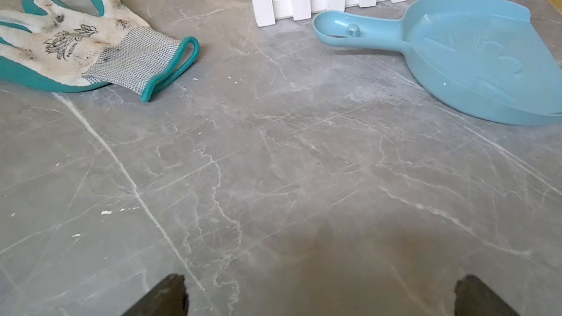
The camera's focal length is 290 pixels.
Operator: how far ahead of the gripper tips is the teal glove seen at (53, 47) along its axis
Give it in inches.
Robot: Roughly 7.5 in.
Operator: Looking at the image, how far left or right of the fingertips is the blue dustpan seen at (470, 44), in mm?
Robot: 139 mm to the right.
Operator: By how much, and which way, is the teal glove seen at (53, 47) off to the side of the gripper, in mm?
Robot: 233 mm to the left.
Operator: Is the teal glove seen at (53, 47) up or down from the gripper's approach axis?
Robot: Up.
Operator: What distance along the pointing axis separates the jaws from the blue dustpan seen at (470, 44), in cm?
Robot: Roughly 20.2 cm.
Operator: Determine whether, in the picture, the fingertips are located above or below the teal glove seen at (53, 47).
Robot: Below.
